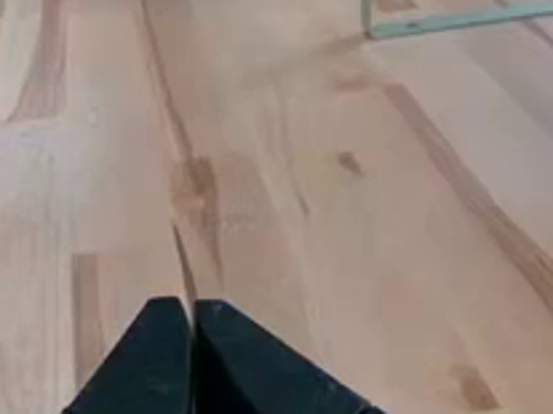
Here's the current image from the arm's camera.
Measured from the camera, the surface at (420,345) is 30.4 cm away.
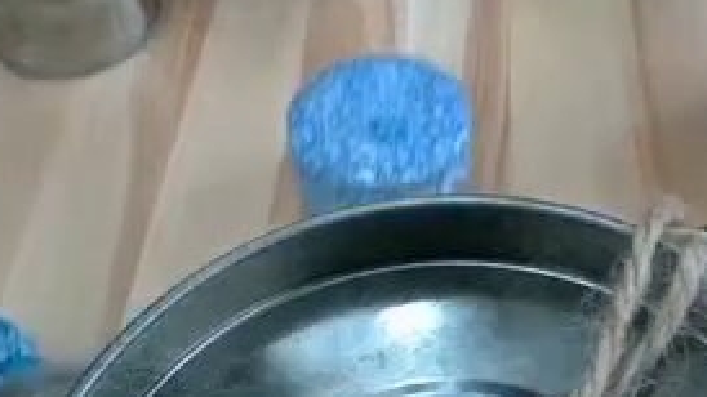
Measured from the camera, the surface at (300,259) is 10.0 cm away.
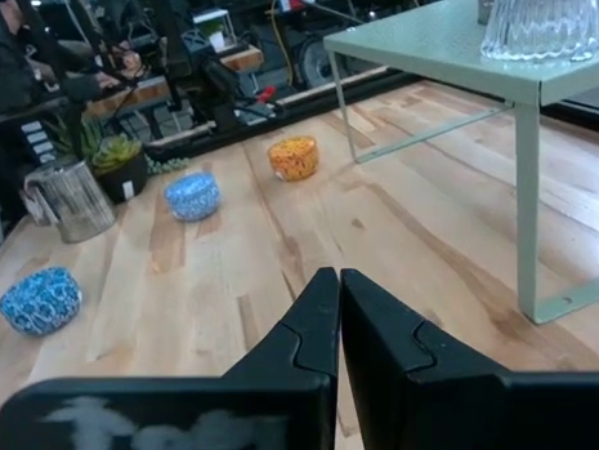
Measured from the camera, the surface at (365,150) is 54.7 cm away.
